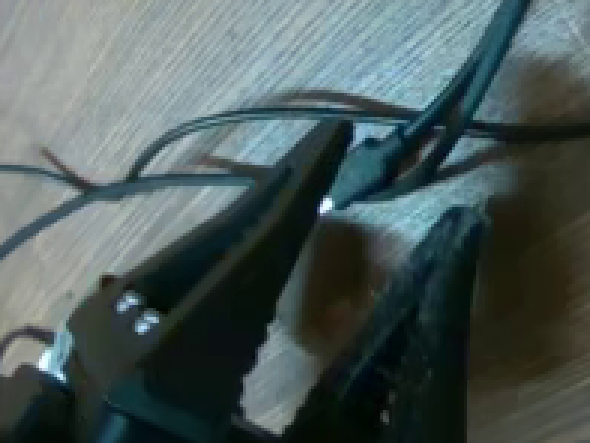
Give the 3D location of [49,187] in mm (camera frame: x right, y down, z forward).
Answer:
(-96, -15, 424)

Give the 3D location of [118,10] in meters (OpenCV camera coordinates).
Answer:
(-0.060, -0.075, 0.358)

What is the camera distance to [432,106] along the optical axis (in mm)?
253

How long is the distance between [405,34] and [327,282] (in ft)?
0.282

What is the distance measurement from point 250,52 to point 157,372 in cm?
14.2

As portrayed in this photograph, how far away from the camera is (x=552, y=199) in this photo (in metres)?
0.237

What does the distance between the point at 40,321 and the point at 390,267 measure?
8.64 inches

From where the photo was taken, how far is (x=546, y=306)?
0.247 meters

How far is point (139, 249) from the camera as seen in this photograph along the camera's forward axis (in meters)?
0.384

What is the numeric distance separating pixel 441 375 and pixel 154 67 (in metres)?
0.173

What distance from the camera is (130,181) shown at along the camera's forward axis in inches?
14.79

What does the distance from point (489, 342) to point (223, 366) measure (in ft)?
0.304

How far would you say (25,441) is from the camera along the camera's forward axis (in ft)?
0.680

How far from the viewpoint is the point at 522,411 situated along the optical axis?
0.856ft

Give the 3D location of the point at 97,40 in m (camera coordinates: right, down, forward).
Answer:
(-0.069, -0.067, 0.373)

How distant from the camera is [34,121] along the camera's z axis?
42.0cm

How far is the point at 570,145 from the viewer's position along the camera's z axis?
0.229m
